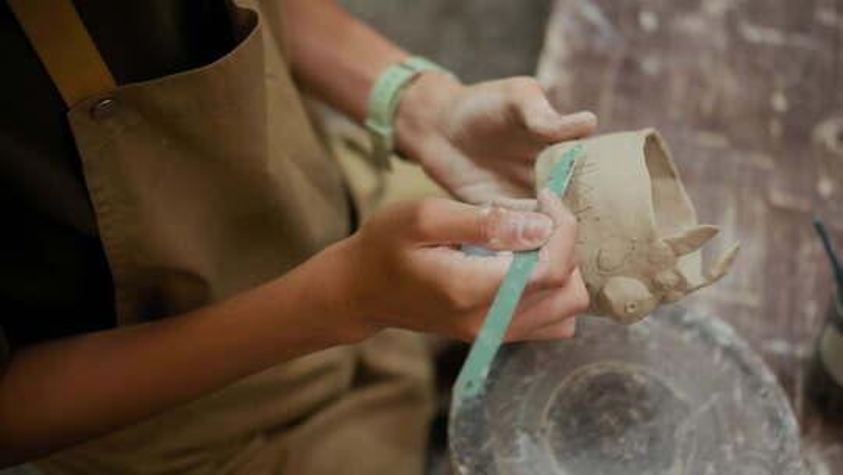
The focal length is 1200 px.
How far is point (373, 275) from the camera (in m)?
0.644
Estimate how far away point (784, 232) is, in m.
0.848
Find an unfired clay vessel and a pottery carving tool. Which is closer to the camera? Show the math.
Unfired clay vessel: at (634, 224), depth ≈ 66.7 cm
Pottery carving tool: at (508, 297), depth ≈ 59.3 cm
Comparison: 59.3 < 66.7
Closer: pottery carving tool
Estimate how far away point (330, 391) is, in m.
0.793
